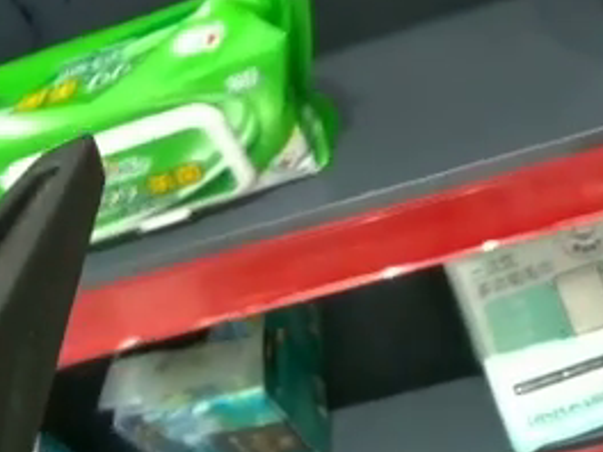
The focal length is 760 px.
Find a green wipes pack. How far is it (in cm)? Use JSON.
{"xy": [183, 83], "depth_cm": 35.2}
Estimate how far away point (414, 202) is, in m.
0.396
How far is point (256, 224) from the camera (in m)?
0.408
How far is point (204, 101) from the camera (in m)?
0.358
